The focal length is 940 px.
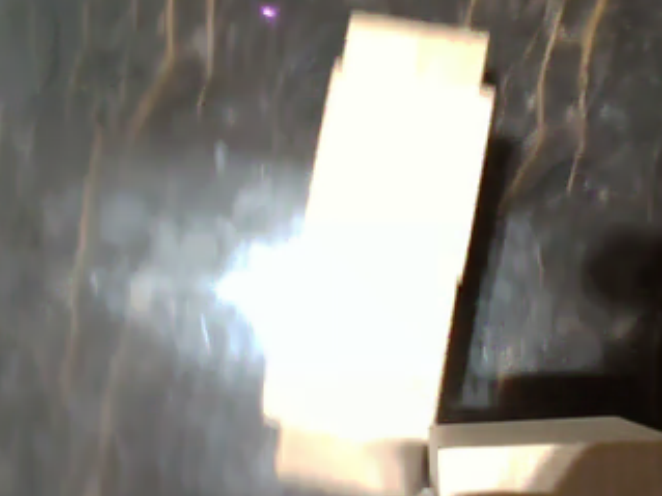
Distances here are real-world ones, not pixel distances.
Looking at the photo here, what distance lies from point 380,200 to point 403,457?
0.095 metres

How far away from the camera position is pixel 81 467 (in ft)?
1.228

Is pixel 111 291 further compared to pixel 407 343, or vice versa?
pixel 111 291

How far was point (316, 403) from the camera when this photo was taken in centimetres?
26.9

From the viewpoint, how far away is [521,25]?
0.363 m

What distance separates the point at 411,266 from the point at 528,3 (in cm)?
14.8

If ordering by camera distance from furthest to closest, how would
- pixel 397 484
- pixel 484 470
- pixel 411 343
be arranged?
pixel 397 484
pixel 411 343
pixel 484 470

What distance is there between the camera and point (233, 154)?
373mm

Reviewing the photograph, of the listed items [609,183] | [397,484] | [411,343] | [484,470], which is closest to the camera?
[484,470]

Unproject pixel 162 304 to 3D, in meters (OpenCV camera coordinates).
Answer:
(-0.066, 0.022, 0.374)

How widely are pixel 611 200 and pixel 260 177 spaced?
0.446 feet

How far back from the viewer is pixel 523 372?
1.171 ft

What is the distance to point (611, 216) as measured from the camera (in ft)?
1.168

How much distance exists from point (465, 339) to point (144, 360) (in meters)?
0.127

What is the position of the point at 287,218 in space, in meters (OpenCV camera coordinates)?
(-0.017, -0.011, 0.370)

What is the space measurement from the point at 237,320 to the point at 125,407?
0.056 m

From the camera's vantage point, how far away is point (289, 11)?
373 millimetres

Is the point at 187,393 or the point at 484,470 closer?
the point at 484,470

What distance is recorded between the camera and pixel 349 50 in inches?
12.65

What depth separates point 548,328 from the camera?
0.357 m

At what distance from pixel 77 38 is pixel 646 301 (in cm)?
24.4

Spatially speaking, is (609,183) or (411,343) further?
(609,183)

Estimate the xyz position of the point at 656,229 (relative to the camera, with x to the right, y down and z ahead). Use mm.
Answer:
(124, -7, 354)
